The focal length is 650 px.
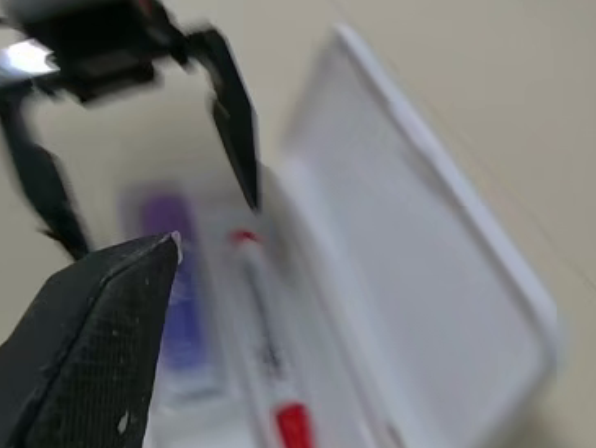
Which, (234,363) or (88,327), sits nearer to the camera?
(88,327)

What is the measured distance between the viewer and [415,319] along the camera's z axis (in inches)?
9.87

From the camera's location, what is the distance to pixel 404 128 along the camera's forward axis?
24.0cm

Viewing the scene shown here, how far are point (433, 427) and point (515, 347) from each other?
0.063 m

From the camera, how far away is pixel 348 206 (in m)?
0.295

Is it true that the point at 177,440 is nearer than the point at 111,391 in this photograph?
No

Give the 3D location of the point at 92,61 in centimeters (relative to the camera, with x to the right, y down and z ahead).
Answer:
(-7.8, -6.2, 24.7)

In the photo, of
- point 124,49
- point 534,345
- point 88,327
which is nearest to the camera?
point 88,327

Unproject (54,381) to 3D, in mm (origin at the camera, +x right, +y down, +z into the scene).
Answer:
(-23, 15, 64)

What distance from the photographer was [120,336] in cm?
8.0

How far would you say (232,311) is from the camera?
0.973ft

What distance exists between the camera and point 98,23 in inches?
9.95

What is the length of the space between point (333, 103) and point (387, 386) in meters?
0.128

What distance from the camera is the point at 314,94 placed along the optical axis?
1.035ft

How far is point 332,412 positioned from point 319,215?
0.103 m

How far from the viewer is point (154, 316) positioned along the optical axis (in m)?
0.094

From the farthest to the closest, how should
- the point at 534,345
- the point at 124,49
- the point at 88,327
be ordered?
the point at 124,49 → the point at 534,345 → the point at 88,327

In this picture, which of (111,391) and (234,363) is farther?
(234,363)

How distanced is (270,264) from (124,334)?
0.776 feet

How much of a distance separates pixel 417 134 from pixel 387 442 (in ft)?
0.395

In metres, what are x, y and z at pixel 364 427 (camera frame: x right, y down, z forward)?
(0.027, 0.081, 0.262)

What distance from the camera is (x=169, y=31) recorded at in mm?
266

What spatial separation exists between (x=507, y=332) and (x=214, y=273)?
0.499 ft
